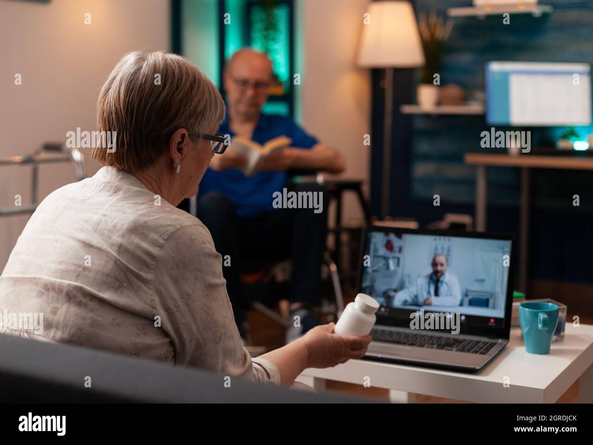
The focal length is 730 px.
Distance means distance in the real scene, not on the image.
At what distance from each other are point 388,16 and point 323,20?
15.8 inches

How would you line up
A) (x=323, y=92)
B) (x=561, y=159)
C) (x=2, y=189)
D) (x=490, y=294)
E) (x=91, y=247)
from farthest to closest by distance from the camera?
(x=323, y=92) > (x=561, y=159) > (x=2, y=189) > (x=490, y=294) > (x=91, y=247)

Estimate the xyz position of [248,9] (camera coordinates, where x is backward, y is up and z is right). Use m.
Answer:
(-4.28, 1.25, -0.28)

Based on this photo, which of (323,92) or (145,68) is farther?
(323,92)

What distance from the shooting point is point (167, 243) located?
3.27 ft

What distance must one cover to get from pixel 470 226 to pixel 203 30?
1.91 m

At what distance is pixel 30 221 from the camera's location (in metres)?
1.14

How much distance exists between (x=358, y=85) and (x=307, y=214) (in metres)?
2.07

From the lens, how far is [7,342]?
28.4 inches

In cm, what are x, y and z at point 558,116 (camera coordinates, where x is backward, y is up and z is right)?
(-405, 59, 145)

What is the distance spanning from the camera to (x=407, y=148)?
4.81 meters

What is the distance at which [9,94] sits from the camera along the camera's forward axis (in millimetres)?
2783

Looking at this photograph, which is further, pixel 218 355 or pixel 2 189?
pixel 2 189

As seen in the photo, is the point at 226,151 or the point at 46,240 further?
the point at 226,151

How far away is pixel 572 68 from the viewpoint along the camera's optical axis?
4.04m

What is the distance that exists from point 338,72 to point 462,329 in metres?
3.12

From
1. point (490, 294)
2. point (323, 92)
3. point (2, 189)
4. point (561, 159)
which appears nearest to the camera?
point (490, 294)

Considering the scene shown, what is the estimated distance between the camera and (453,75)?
4545 millimetres

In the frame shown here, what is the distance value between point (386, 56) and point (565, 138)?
45.5 inches

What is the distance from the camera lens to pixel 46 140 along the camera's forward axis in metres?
2.98

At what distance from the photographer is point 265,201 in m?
3.15

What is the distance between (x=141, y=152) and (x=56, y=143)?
6.34 feet

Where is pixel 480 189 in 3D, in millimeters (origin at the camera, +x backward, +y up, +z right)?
(-4112, 187, 1033)
